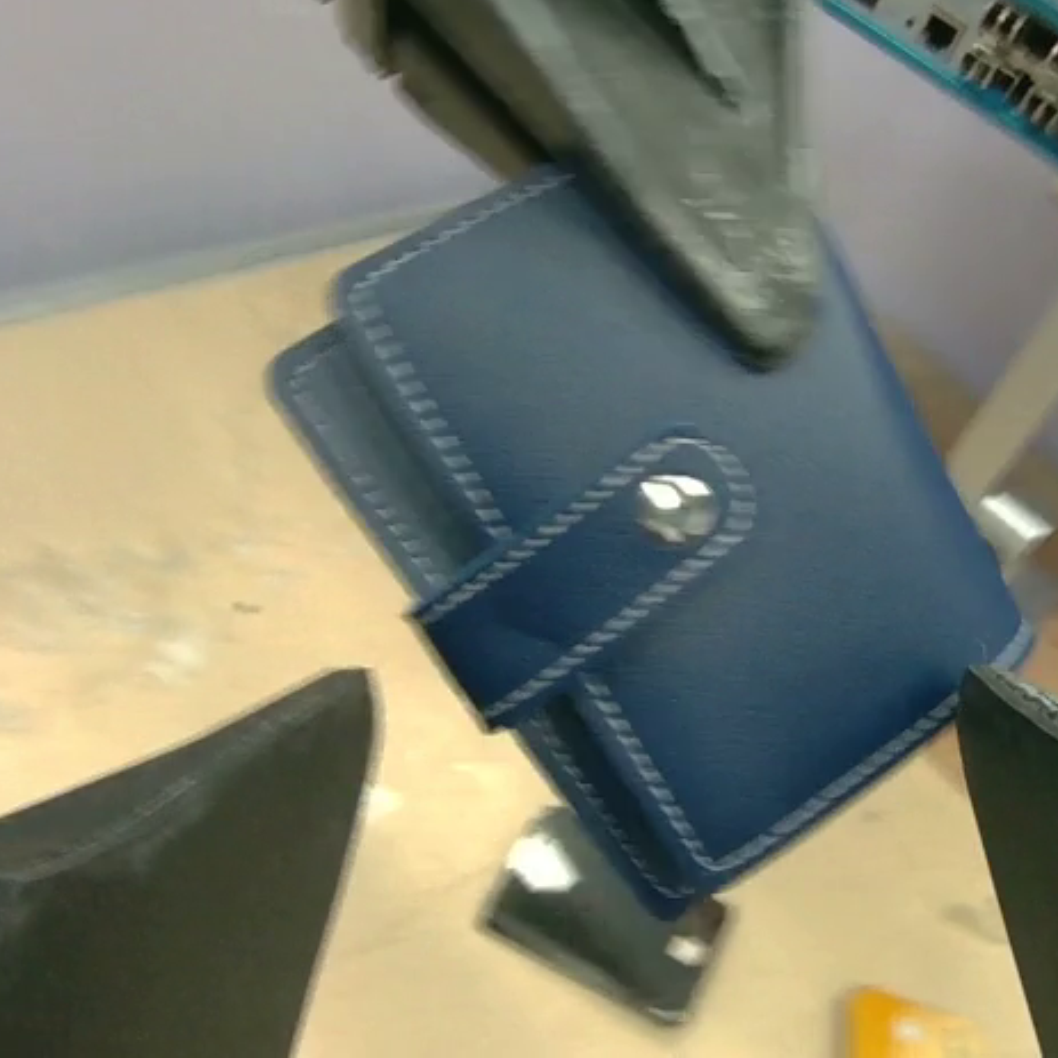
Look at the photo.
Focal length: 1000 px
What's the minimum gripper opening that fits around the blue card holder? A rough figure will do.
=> I'd estimate 8 centimetres.
